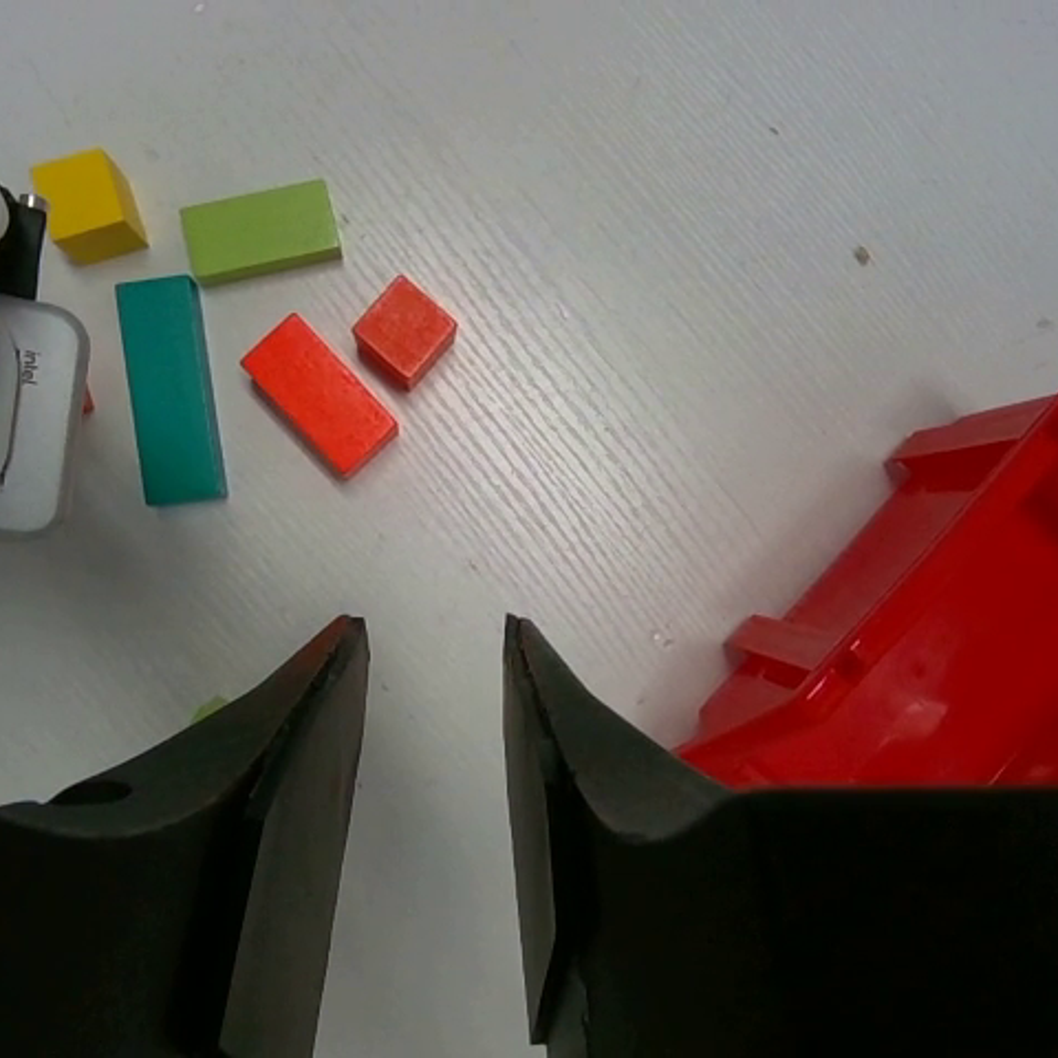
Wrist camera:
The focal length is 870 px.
- Imagine a barrier running down the right edge of the frame. Which would be nearer to it sideways, the small red cube seen at (404, 331) or the teal bar seen at (157, 309)?
= the small red cube
- Should a planner that only sees the left half of the picture be able to grasp the red plastic bin seen at (986, 640)?
= no
- With the camera turning leftward, would whatever is at the centre of the current view leave the shot later or earlier than the red plastic bin seen at (986, 640)?
= later
